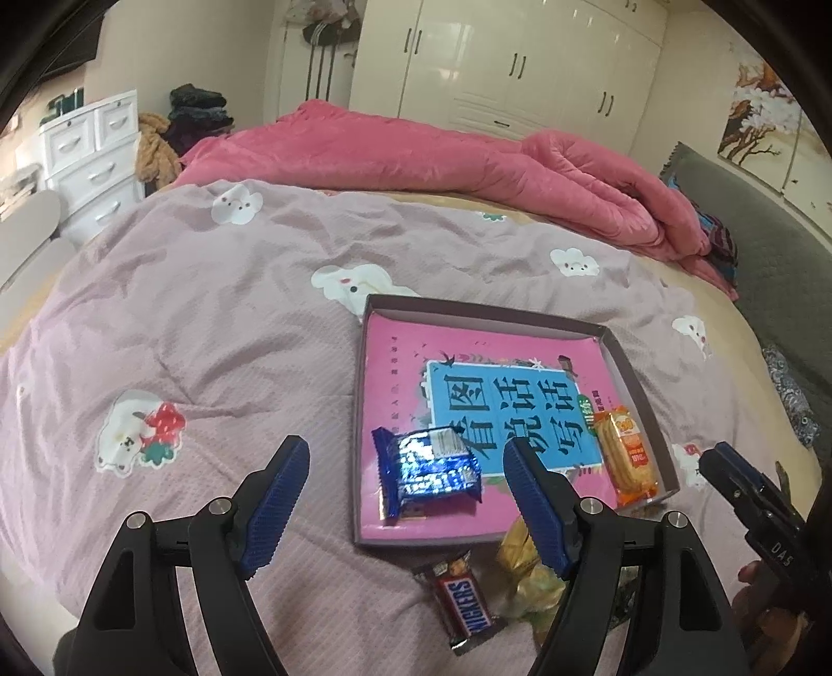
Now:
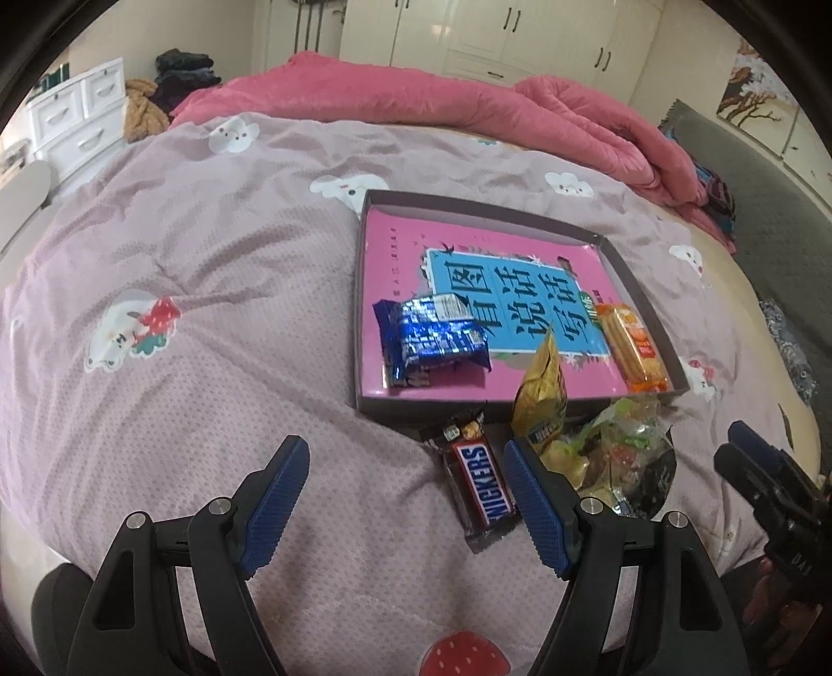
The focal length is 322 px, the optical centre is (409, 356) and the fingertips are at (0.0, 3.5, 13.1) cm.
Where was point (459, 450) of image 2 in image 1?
[446, 584]
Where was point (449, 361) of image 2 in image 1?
[442, 498]
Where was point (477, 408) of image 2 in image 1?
[464, 548]
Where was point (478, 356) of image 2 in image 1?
[470, 492]
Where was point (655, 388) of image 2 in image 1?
[645, 494]
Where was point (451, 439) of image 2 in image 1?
[439, 574]
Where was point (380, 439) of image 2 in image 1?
[377, 572]
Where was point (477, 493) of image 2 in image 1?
[460, 615]
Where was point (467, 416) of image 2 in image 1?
[455, 555]
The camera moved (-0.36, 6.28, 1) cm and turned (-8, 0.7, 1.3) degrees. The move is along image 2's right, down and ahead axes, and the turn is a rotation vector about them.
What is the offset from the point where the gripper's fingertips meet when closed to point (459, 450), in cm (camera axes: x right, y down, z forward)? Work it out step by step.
Match in image 1: (446, 584)
Lens distortion: too large to triangulate
Estimated depth ≈ 16.2 cm
Right of the camera ≈ 2.6 cm
Down from the camera ≈ 4.9 cm
Offset = (right, down, depth) − fingertips = (2.6, 4.9, 16.2) − (0.0, 3.5, 13.1) = (2.6, 1.4, 3.1) cm
Is that point where the fingertips would close? no
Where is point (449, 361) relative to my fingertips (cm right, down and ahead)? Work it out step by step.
Match in image 1: (442, 498)
Lens distortion: too large to triangulate
Estimated depth ≈ 20.3 cm
Right of the camera = (x − centre x) × depth / focal length = (449 − 409) × 20.3 / 322 = 2.5 cm
Down from the camera = (y − centre y) × depth / focal length = (361 − 356) × 20.3 / 322 = 0.3 cm
Offset = (right, down, depth) − fingertips = (2.5, 0.3, 20.3) − (0.0, 3.5, 13.1) = (2.5, -3.2, 7.2) cm
Is that point where the fingertips would close? no
